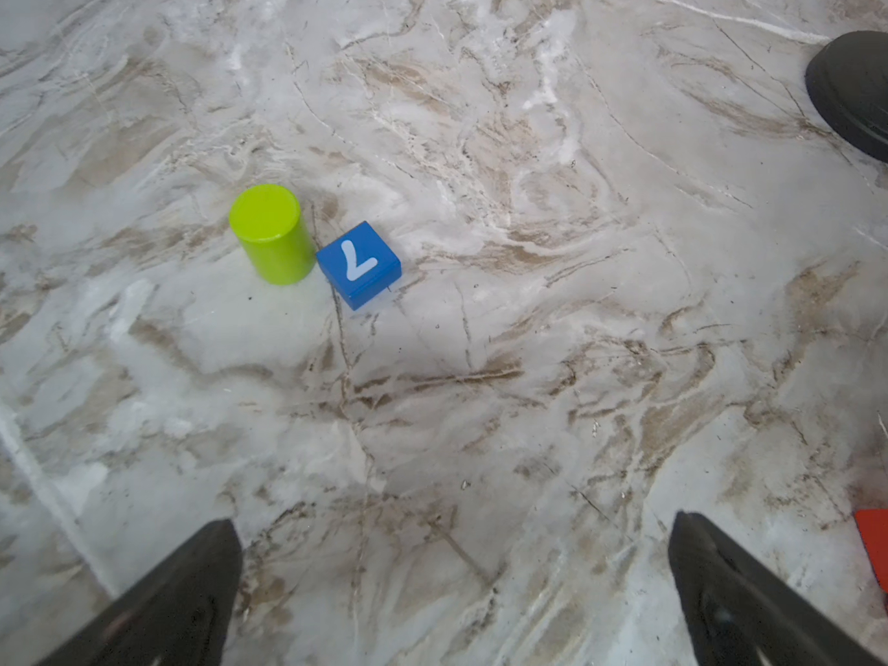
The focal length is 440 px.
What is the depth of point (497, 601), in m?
0.171
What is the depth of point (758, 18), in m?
0.346
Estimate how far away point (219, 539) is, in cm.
8.9
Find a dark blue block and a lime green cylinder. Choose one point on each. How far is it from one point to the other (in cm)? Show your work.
Dark blue block: pixel (359, 262), depth ≈ 21.1 cm
Lime green cylinder: pixel (265, 216), depth ≈ 19.1 cm
Offset in the image plane ≈ 4.0 cm
Depth offset = 21.1 - 19.1 = 2.0 cm
Straight-line distance = √(offset in the image plane² + depth offset²) = √(4.0² + 2.0²) = 4.5 cm
